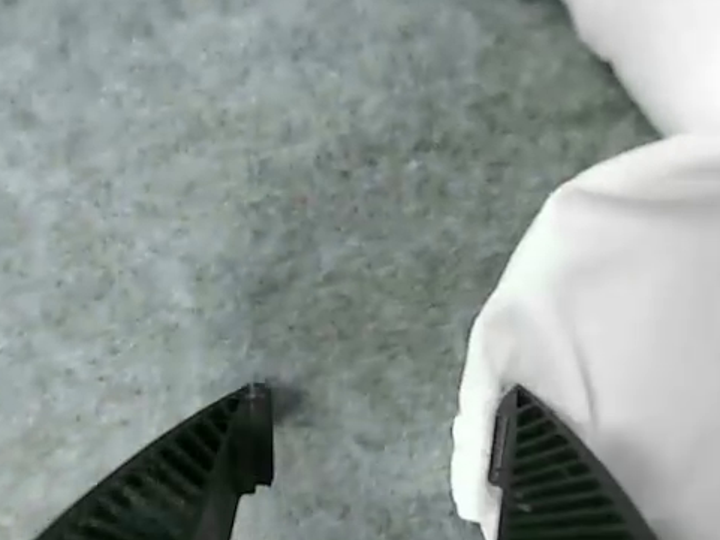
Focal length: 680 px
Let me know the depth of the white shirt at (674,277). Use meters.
0.116 meters

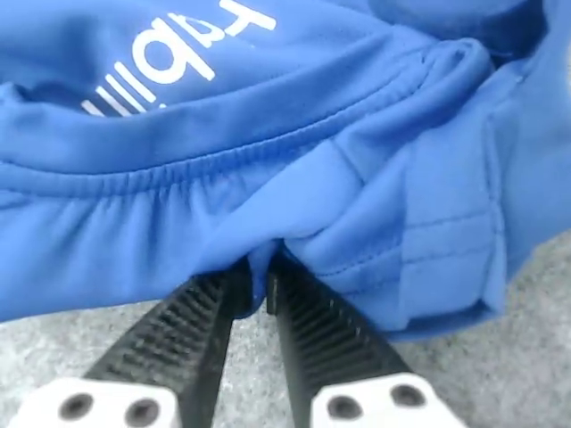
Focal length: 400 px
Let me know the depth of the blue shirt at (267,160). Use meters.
0.127 meters

